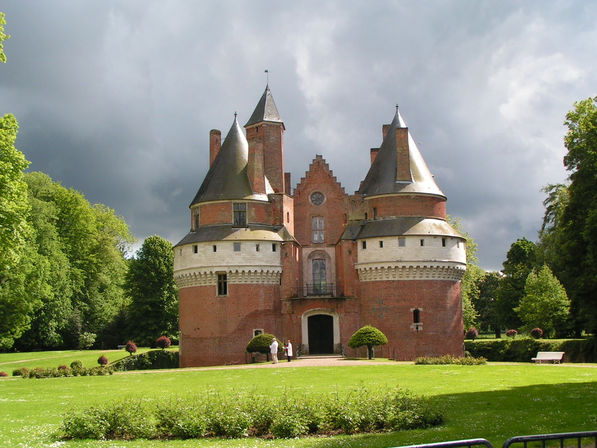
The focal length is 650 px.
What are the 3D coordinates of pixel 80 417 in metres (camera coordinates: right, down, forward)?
(-4.84, 4.28, 14.33)

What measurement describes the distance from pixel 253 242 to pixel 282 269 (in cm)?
280

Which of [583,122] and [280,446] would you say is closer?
[280,446]

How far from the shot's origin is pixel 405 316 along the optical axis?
138 ft

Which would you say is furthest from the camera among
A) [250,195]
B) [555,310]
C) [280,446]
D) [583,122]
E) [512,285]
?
[512,285]

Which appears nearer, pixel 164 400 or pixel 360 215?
pixel 164 400

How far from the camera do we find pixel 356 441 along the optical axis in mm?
13133

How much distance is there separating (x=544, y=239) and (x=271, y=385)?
4651 cm

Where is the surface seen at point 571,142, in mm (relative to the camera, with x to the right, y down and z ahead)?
(15785, -4700, 37438)

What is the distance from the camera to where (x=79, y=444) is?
1342cm

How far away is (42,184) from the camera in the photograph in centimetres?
6247

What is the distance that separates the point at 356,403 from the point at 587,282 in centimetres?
1907

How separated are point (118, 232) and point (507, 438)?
65.6m

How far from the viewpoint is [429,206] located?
44.6 metres

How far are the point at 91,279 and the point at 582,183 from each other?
48.9 metres

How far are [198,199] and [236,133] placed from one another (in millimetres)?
6222

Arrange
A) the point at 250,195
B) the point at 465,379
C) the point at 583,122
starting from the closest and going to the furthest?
1. the point at 465,379
2. the point at 583,122
3. the point at 250,195

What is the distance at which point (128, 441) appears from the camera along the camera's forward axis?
14.0 m

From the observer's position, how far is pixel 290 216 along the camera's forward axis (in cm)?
4697

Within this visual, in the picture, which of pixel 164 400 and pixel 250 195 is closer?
pixel 164 400

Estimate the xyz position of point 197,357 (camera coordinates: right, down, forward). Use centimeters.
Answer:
(-664, 880, 4253)

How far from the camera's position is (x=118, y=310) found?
66.2m

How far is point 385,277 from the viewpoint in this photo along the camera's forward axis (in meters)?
43.0
